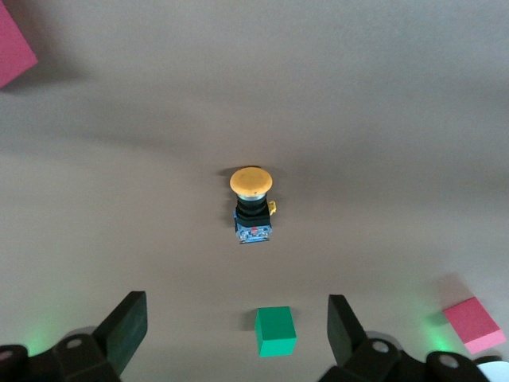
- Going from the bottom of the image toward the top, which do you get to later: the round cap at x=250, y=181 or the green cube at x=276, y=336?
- The round cap
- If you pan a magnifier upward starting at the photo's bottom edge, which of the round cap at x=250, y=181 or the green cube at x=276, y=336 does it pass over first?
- The green cube
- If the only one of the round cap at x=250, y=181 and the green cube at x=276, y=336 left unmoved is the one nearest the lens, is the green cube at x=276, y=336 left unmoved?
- No
